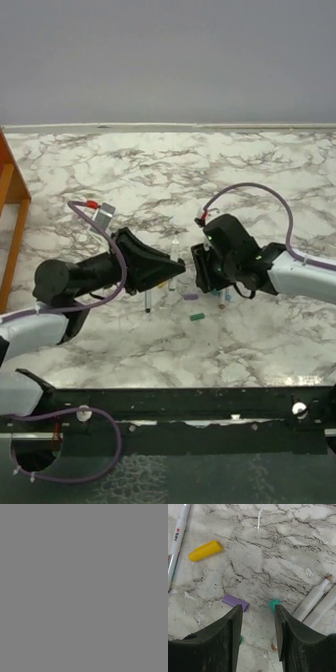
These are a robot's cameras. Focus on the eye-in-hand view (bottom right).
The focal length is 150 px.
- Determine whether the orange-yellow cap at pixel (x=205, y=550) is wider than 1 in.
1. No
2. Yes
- 1
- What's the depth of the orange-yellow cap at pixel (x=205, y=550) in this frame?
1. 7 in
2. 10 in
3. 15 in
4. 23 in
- 1
